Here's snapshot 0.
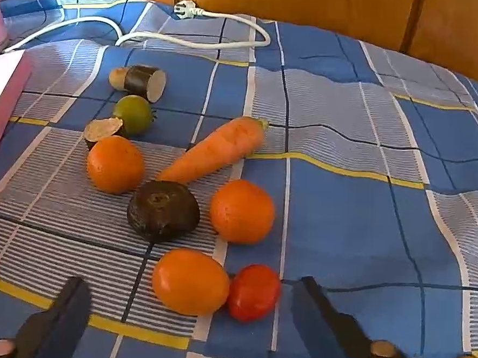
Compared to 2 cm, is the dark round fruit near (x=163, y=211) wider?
yes

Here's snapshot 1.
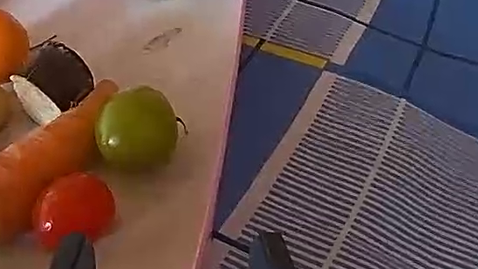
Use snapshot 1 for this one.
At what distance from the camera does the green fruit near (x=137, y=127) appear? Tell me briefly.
Maybe 20.2 cm.

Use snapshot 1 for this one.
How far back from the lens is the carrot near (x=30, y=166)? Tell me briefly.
19.4 cm.

